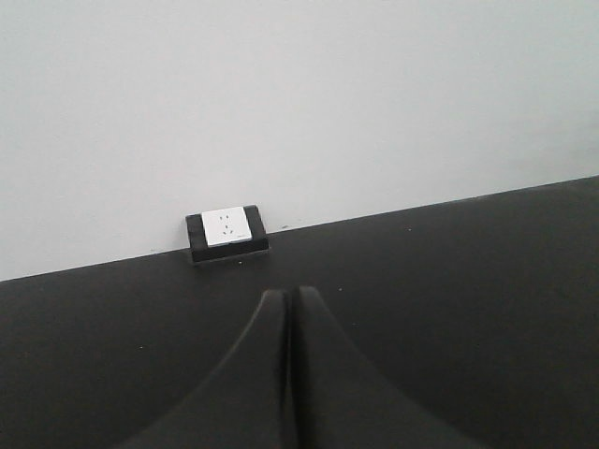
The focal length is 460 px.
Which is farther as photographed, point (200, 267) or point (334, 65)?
point (334, 65)

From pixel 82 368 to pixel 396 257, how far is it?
1.668 ft

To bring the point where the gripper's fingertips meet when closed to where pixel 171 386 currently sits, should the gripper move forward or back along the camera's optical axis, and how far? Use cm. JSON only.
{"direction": "forward", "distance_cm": 39.8}

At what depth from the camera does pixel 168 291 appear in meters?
0.75

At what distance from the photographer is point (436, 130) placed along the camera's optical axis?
1025 millimetres

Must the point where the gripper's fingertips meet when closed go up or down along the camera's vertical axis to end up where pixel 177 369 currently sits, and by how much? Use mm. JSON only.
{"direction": "down", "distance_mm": 169}

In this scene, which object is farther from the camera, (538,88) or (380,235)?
(538,88)

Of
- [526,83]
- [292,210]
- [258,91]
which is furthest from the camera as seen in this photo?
[526,83]

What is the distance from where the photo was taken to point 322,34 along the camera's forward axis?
88.7cm

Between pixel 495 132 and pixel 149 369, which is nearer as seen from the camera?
pixel 149 369

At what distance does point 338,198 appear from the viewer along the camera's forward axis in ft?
3.30

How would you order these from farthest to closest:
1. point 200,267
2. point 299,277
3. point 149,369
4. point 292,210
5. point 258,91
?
point 292,210
point 258,91
point 200,267
point 299,277
point 149,369

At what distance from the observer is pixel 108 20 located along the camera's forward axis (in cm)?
78.4

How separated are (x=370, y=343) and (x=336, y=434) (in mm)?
532

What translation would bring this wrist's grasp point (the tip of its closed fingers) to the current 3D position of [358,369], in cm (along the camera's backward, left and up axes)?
(4.2, -1.1, 0.2)

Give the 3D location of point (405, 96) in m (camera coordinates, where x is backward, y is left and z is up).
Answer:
(-0.979, -0.244, 0.228)

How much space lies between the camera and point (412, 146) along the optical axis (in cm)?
102.0

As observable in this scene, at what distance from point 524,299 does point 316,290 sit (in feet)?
0.94

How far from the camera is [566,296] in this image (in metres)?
0.63

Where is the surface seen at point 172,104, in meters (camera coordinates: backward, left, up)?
(-0.855, 0.221, 0.185)

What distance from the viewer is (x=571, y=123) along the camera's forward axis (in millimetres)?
1128

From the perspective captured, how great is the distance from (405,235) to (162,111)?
51.9 cm

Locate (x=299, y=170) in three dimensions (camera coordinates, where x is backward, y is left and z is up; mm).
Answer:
(-963, -19, 69)

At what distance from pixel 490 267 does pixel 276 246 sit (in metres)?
0.39

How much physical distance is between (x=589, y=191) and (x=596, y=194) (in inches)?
1.17

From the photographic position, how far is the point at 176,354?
1.891 ft

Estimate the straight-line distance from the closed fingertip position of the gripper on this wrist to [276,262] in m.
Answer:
0.71
